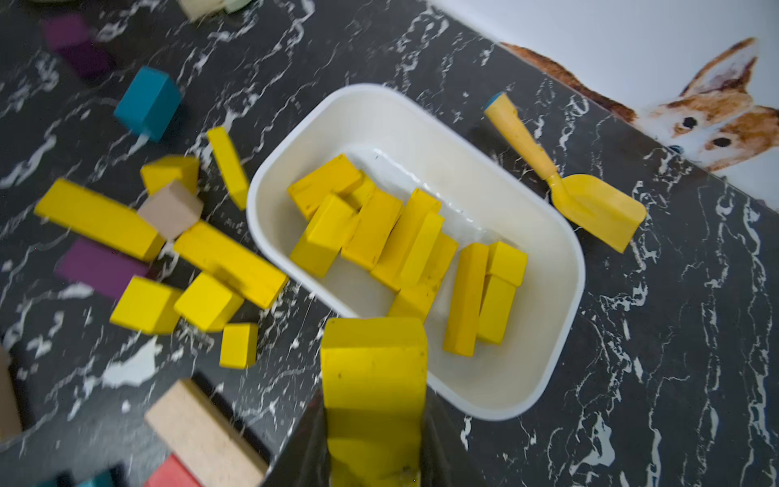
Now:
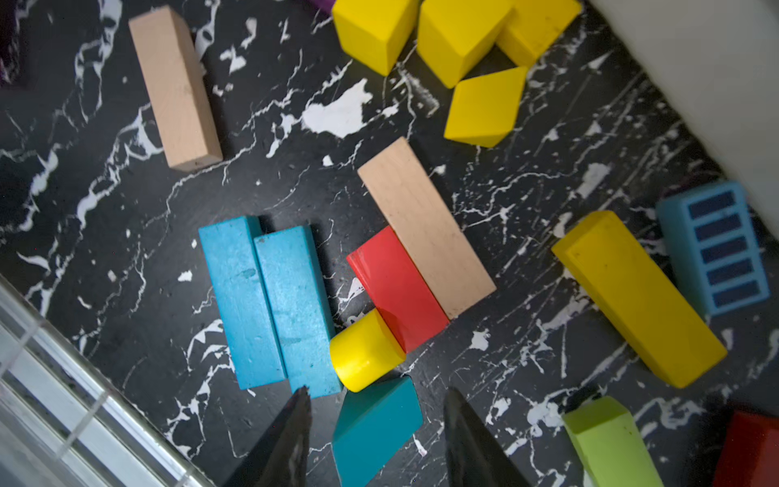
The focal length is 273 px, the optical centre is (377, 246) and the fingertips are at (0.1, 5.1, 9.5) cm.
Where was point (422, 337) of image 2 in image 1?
out of view
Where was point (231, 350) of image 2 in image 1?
out of view
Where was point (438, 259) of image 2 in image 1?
[214, 467]
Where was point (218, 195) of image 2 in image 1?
[12, 470]
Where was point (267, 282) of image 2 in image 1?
out of view
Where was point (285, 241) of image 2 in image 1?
out of view
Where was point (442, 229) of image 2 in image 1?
[215, 441]
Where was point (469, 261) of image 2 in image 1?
[239, 462]
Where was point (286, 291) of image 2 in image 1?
out of view
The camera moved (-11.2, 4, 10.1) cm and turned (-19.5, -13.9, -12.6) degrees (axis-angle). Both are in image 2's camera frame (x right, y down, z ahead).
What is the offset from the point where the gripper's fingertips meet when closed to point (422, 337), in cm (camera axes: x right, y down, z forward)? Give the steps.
In image 1: out of view, so can't triangulate
Depth by eye ≈ 14.6 cm
Right of the camera ≈ 2.4 cm
Down from the camera ≈ 4.5 cm
Offset = (right, down, depth) − fingertips = (2.4, 4.5, 14.6) − (0.1, 5.1, 9.5) = (2.3, -0.6, 5.1) cm
Would the fingertips close on that exact spot? no
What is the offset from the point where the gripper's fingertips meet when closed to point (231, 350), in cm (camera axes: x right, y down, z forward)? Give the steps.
In image 1: out of view, so can't triangulate
Depth by eye ≈ 15.4 cm
Right of the camera ≈ -8.3 cm
Down from the camera ≈ 5.5 cm
Offset = (right, down, depth) − fingertips = (-8.3, 5.5, 15.4) − (0.1, 5.1, 9.5) = (-8.4, 0.4, 5.9) cm
Would the fingertips close on that exact spot? no
